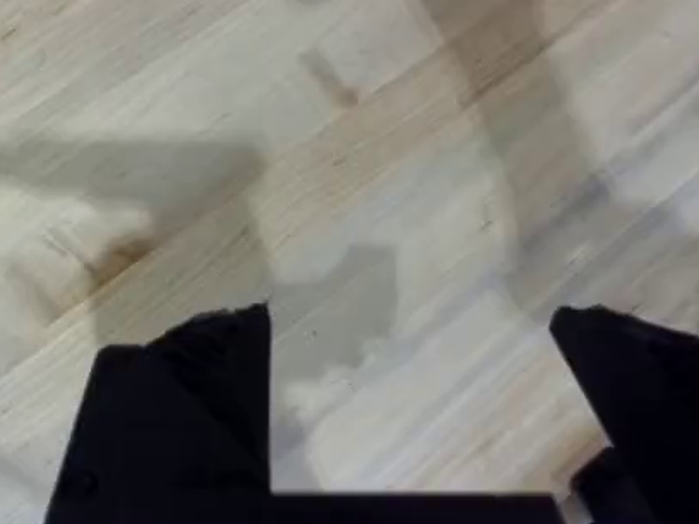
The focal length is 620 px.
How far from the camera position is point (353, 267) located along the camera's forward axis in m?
0.42

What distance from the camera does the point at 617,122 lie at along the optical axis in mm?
484

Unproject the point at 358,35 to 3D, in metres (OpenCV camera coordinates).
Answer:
(0.005, -0.146, 0.410)

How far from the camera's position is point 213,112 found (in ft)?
1.24

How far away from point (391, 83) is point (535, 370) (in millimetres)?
229

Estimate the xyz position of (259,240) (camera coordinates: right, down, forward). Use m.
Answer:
(-0.057, -0.014, 0.392)

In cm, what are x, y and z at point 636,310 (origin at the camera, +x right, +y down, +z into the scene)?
(21.2, 3.7, 49.8)

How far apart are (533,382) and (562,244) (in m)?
0.10

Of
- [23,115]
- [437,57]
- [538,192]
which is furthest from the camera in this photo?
[538,192]

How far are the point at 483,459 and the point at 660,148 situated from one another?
0.27m

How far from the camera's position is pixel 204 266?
38.1cm

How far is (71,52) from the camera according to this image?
1.139ft

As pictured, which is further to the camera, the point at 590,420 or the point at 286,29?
the point at 590,420

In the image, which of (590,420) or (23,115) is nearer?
(23,115)

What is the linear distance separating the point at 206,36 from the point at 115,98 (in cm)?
6.7

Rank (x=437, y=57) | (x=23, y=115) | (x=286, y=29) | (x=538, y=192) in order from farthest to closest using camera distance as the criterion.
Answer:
(x=538, y=192) → (x=437, y=57) → (x=286, y=29) → (x=23, y=115)

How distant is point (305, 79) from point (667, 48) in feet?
0.92

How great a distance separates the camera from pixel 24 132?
0.34 m

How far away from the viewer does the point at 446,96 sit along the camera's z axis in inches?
17.09

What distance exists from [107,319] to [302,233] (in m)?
0.13

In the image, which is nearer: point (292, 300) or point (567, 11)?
point (292, 300)

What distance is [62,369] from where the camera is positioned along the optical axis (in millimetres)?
352

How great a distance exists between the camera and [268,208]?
0.39 metres
